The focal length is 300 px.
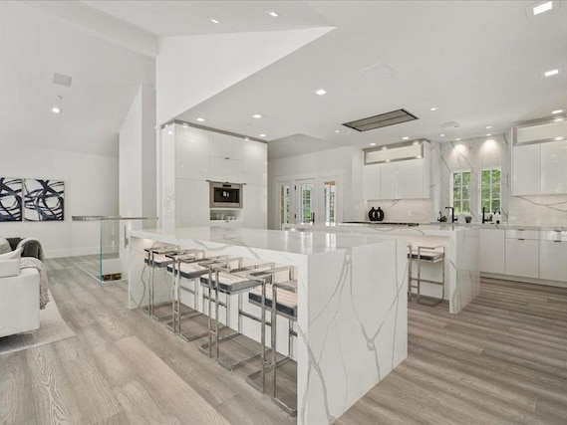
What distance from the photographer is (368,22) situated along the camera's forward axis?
7.59 ft

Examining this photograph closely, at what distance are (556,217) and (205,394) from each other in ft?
19.2

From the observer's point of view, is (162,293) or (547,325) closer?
(547,325)

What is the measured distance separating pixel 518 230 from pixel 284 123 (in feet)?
13.6

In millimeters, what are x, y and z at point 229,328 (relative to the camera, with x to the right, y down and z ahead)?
(-525, 1135, 2889)

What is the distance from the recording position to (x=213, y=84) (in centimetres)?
375

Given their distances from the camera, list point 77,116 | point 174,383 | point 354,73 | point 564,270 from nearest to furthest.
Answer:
point 174,383, point 354,73, point 564,270, point 77,116

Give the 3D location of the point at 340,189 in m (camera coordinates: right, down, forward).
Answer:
(1.41, -0.57, 7.44)

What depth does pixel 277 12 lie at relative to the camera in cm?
248

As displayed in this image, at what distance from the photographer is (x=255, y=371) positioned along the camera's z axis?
7.07 ft

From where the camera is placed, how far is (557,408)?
1.76 m

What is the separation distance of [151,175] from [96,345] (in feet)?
13.4

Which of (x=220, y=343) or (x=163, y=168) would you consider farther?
(x=163, y=168)

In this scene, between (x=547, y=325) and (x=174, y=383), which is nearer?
(x=174, y=383)

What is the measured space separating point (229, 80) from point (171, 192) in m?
2.27

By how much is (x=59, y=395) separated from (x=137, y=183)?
192 inches

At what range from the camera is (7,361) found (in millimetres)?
2276

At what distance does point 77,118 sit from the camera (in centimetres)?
636

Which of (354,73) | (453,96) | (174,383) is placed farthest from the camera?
(453,96)

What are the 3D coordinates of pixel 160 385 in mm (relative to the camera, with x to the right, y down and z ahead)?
(-813, 1149, 1960)

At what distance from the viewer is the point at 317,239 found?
2.17 metres

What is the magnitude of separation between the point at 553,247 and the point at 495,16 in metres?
3.89

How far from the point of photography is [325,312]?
159 centimetres
